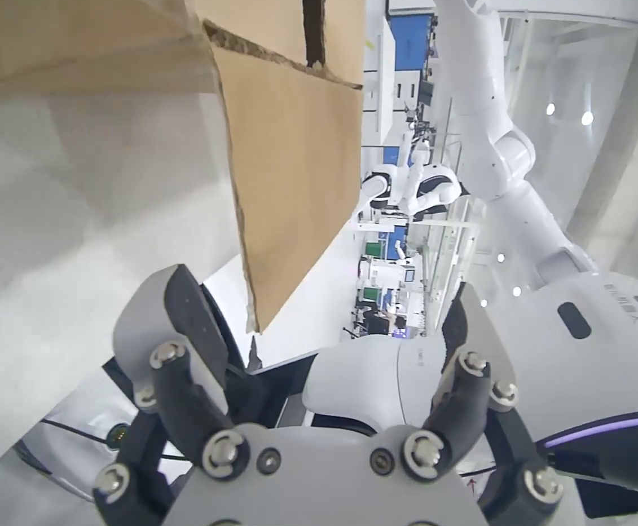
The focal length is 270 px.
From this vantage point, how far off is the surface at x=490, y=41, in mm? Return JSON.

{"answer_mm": 363}

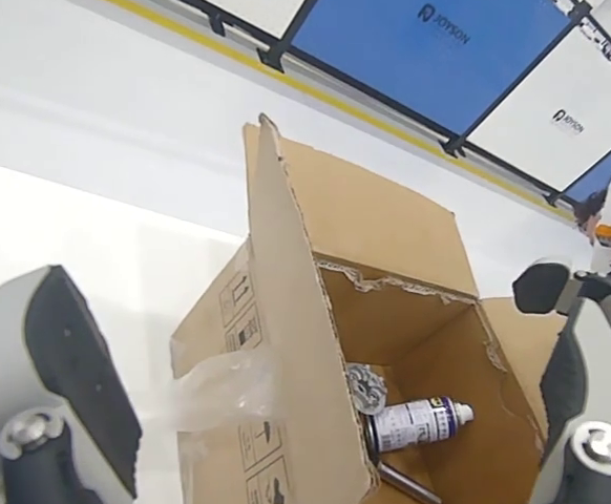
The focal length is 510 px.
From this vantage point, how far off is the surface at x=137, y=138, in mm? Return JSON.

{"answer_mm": 1632}

